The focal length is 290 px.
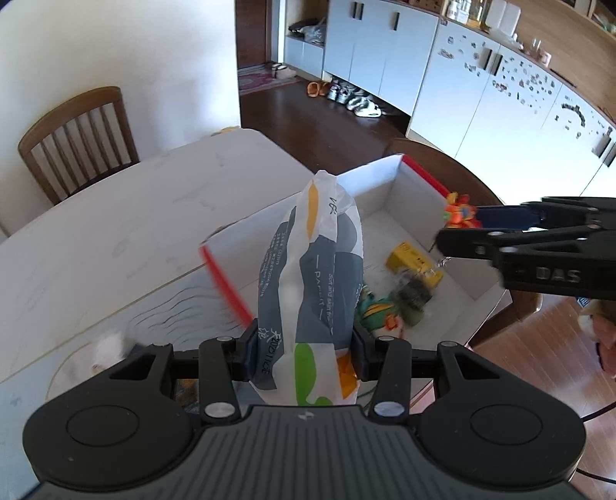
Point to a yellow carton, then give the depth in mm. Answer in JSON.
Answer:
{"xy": [414, 262], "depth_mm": 345}

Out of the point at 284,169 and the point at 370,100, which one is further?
the point at 370,100

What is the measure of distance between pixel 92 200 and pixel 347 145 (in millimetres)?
1693

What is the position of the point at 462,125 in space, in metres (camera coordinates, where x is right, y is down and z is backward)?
(0.996, -0.825, -1.482)

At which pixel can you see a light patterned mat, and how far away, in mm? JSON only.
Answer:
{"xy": [173, 308], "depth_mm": 324}

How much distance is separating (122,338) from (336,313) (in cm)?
29.1

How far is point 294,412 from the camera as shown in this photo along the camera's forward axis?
60 mm

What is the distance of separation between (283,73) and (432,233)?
2.682m

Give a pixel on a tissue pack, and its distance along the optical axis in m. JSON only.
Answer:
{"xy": [312, 292], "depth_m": 0.105}

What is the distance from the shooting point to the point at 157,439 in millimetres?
46

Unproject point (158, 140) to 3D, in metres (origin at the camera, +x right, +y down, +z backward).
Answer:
(-0.647, -0.509, -1.084)

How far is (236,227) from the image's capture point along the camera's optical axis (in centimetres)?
27.3

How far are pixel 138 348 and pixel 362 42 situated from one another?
2305mm

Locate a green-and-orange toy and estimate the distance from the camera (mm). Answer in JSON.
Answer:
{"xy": [379, 314], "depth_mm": 273}

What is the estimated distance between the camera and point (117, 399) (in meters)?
0.055

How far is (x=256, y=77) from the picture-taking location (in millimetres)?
2385

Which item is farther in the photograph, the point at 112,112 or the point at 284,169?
the point at 112,112

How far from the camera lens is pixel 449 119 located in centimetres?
153.6

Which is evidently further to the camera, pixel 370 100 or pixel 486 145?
pixel 370 100

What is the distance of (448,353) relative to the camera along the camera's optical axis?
0.279 feet

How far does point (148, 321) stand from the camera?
31.1 cm
